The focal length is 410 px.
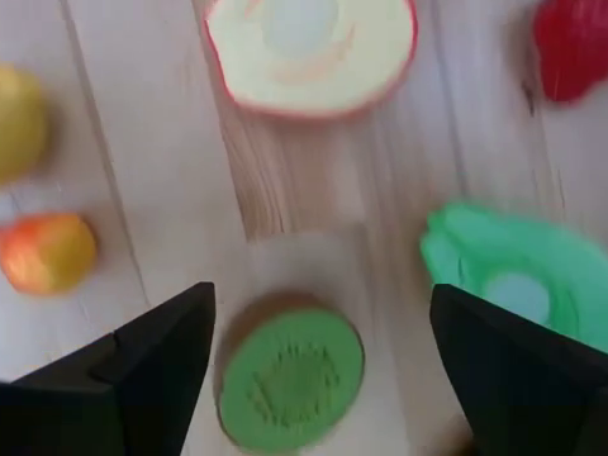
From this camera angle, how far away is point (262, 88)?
0.12 m

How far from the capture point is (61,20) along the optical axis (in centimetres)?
14.2

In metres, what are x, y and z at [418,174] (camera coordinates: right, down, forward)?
(0.039, -0.018, 0.142)

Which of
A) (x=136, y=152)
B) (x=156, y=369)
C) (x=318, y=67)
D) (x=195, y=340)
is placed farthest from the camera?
(x=136, y=152)

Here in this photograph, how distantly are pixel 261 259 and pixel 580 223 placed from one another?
0.11 metres

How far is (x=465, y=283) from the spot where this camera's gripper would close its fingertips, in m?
0.04

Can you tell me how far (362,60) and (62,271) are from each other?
0.12m

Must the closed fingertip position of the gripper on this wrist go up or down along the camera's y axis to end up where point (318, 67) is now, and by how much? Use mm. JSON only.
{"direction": "up", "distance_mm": 62}

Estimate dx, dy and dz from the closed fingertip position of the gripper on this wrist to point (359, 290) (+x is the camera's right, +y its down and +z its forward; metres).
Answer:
(0.014, 0.004, 0.040)

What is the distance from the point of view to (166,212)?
150 millimetres

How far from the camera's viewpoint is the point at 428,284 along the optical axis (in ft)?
0.48

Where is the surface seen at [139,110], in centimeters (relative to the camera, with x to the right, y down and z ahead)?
(-5.9, -4.2, 14.5)

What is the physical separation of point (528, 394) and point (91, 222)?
5.80 inches

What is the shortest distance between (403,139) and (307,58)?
0.150ft

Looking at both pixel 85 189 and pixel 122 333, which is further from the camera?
pixel 85 189

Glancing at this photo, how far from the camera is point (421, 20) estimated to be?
13.4cm

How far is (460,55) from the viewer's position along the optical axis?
13.5 cm

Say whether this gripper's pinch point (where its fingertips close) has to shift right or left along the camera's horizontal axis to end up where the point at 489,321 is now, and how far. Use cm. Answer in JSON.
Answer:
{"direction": "right", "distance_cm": 3.0}

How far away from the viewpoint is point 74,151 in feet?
0.49

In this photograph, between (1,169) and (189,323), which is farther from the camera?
(1,169)

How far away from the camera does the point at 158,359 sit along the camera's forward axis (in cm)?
7.0

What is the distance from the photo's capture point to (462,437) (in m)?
0.15

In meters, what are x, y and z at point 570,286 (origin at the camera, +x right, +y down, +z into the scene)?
(0.074, 0.016, 0.117)

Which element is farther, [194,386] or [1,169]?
[1,169]

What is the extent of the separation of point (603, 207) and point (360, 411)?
0.361ft

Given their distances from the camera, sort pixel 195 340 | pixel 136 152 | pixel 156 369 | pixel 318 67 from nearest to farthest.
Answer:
pixel 156 369
pixel 195 340
pixel 318 67
pixel 136 152

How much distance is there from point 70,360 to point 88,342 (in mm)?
113
